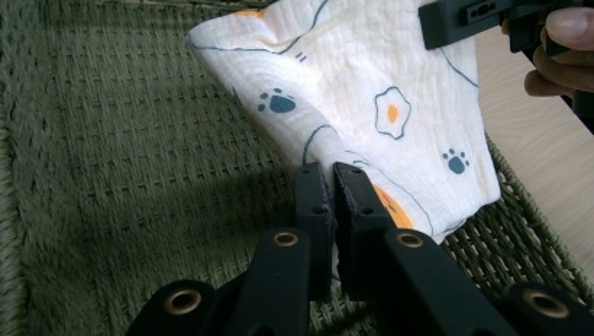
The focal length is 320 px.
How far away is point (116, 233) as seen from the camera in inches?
8.40

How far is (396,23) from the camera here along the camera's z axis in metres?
0.177

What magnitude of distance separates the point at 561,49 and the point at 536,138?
0.352 meters

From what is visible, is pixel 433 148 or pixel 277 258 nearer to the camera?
pixel 277 258

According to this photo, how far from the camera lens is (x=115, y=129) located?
245 mm

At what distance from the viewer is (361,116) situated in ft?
0.562

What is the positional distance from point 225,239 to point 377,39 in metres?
0.172

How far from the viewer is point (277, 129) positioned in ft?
0.391

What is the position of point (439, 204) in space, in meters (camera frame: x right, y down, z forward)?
(0.077, 0.020, 0.169)

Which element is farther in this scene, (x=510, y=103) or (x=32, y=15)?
(x=510, y=103)

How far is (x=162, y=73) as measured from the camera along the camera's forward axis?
0.935 feet

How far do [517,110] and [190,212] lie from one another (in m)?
0.520

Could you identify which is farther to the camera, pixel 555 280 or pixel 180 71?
pixel 180 71

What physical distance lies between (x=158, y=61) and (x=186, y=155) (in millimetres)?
100

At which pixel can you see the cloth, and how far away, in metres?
(370, 105), 0.175 metres

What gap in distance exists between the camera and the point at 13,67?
0.498 feet

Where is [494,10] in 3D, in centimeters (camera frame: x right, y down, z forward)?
(10.7, -8.5, 16.8)

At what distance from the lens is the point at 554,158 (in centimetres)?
46.9
